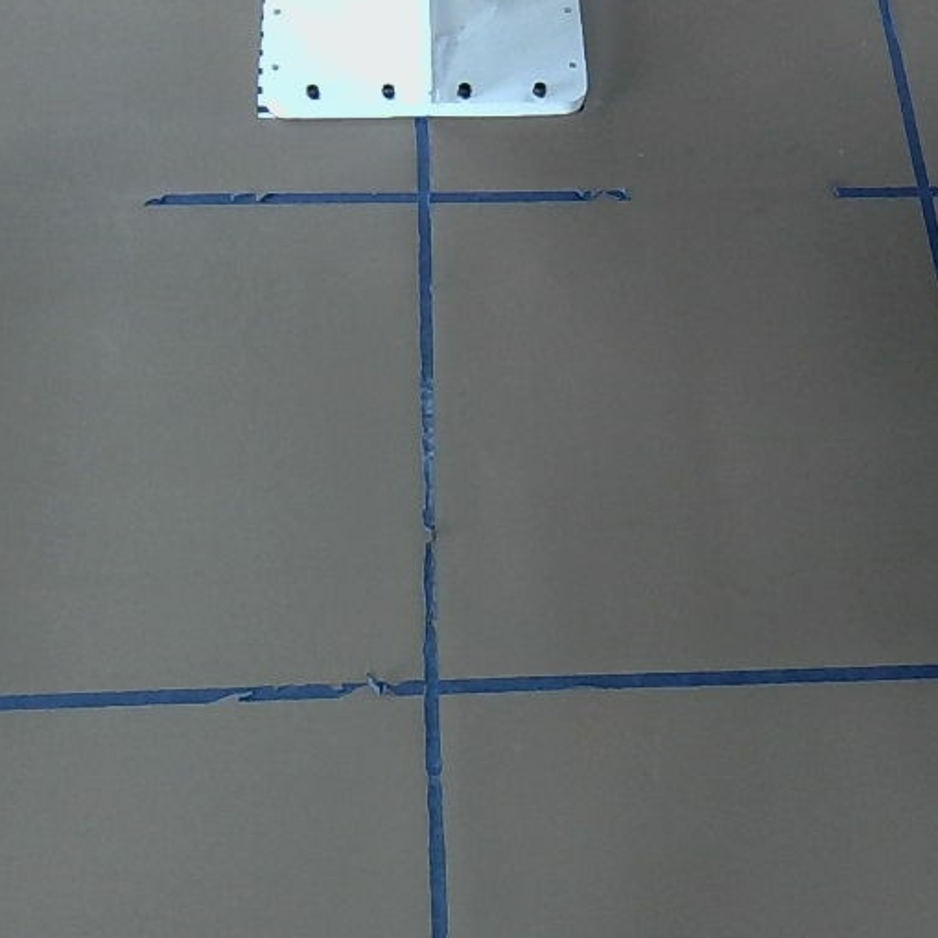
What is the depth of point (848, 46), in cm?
107.6
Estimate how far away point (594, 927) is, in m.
0.781
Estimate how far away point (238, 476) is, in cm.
89.0
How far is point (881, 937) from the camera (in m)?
0.782
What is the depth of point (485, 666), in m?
0.841
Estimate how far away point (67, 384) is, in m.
0.919
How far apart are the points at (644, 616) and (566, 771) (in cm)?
12.0
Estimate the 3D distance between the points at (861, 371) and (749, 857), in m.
0.378
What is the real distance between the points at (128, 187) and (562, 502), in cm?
42.6
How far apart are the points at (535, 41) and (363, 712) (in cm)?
58.0
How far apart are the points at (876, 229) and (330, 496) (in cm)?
48.3
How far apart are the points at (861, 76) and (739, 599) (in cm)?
49.2
